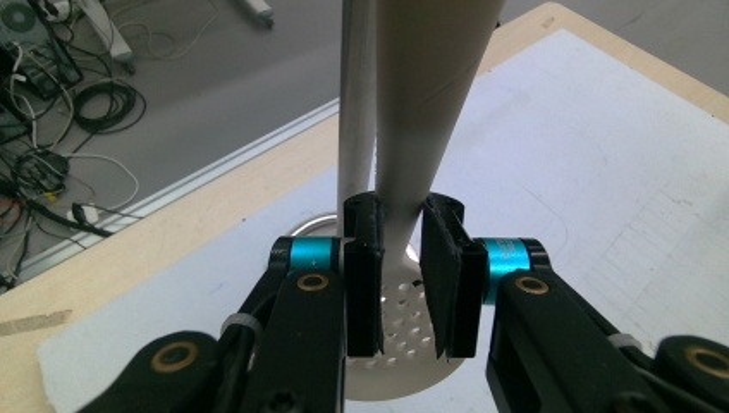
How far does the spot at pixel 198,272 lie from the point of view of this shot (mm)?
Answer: 343 mm.
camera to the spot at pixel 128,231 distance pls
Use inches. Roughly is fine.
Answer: 15 in.
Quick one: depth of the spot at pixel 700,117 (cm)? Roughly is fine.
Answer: 52 cm.
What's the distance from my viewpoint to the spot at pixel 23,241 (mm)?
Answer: 1043 mm.
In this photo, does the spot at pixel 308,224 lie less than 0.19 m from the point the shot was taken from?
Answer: No.
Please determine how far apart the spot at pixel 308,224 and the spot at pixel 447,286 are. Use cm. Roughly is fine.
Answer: 30 cm.
